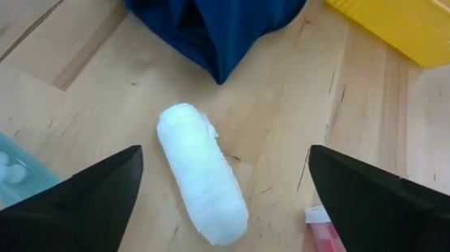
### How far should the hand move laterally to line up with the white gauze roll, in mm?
My estimate is 11 millimetres left.

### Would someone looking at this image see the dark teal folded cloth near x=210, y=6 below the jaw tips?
No.

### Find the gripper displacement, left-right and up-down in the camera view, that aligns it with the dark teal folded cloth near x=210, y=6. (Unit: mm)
Roughly 7 millimetres left and 60 millimetres up.

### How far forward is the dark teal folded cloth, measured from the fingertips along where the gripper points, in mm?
67 millimetres along the approach axis.

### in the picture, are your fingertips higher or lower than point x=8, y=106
The fingertips are lower in the picture.

